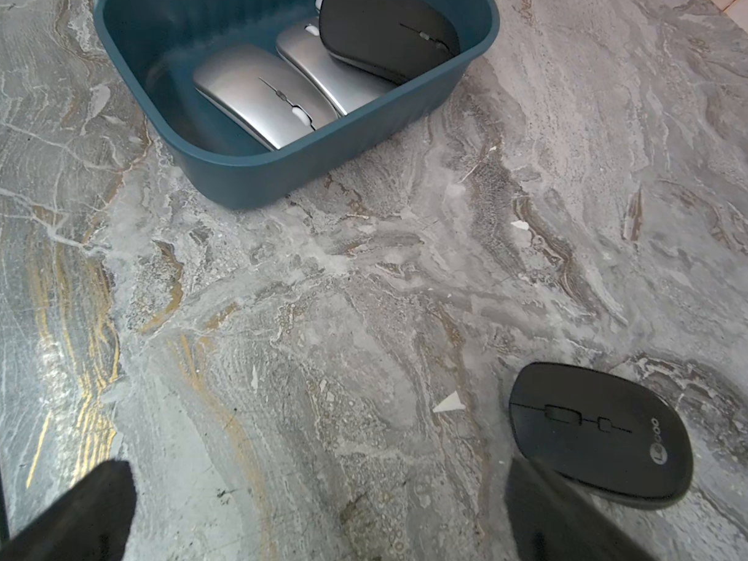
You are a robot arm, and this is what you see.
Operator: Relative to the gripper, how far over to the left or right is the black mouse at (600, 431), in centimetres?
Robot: right: 14.1 cm
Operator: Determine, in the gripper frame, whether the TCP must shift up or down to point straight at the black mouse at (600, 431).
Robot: down
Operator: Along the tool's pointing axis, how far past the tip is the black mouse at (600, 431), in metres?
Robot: approximately 0.089 m
